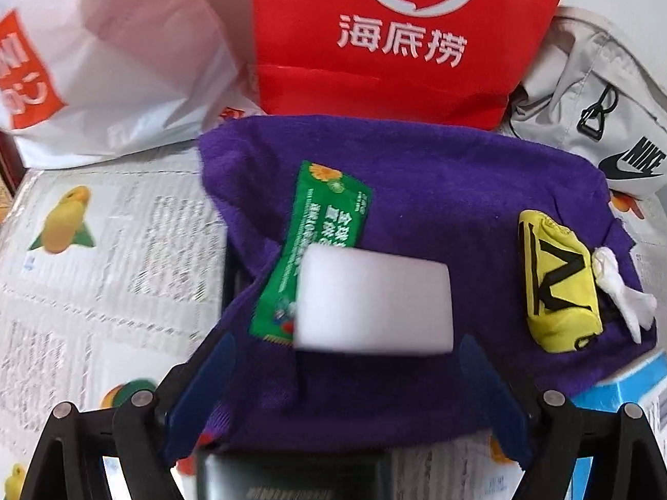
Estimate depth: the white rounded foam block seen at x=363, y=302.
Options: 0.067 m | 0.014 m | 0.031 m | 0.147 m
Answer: 0.147 m
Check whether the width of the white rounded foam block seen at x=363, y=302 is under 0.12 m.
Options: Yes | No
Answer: Yes
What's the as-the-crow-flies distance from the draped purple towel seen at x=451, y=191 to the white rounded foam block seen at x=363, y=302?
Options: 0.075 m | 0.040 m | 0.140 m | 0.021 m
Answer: 0.140 m
